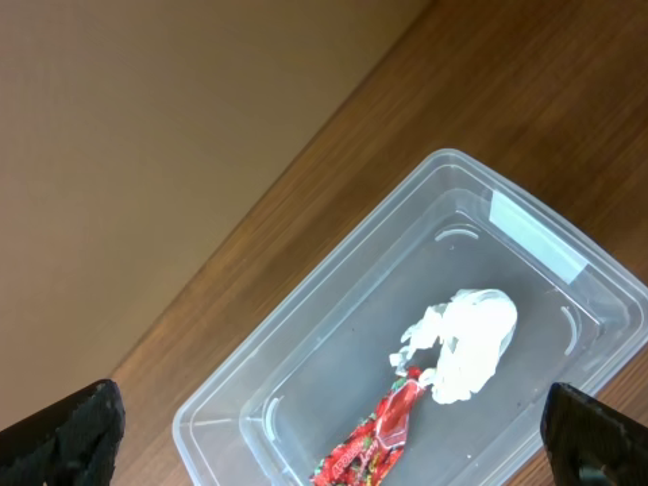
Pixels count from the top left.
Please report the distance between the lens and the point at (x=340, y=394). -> 40.7 cm
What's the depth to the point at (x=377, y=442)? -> 37.0 cm
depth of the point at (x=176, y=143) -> 37.3 cm
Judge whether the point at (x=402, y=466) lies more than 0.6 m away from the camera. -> no
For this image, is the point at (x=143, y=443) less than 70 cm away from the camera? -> yes
